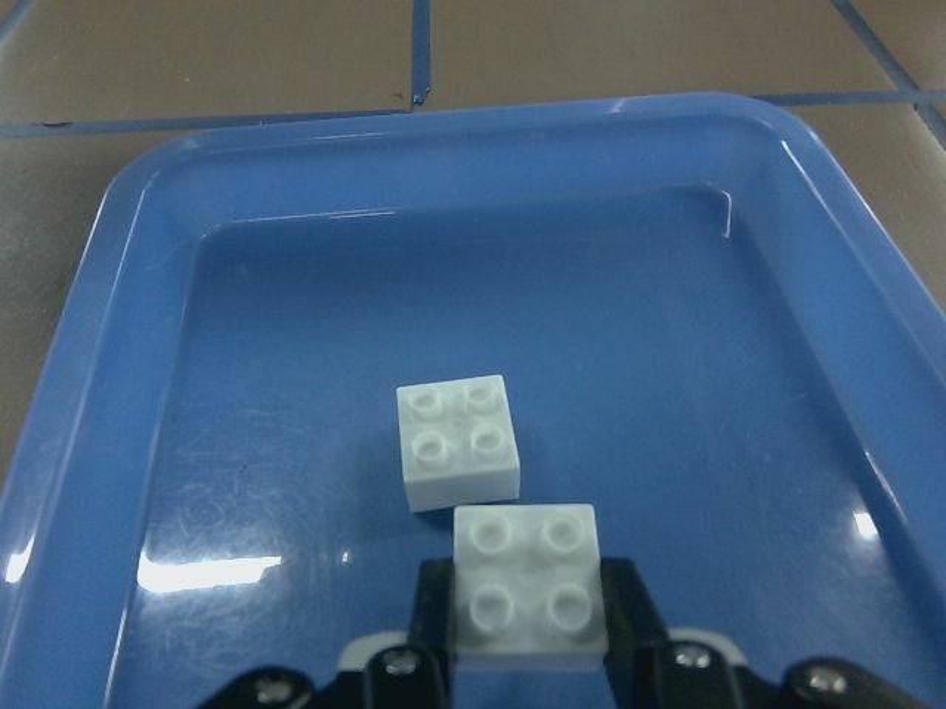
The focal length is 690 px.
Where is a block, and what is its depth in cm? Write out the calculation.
Location: (458, 439)
Endpoints: (400, 450), (513, 435)
Size in pixels = √((513 − 400)² + (450 − 435)²) = 114 px
Real size ≈ 3.2 cm
Depth = focal length × real size ÷ size in pixels = 690 × 3.2 ÷ 114 = 19.4 cm
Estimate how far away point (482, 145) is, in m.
0.27
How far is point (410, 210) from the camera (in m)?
0.28
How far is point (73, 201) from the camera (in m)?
0.29
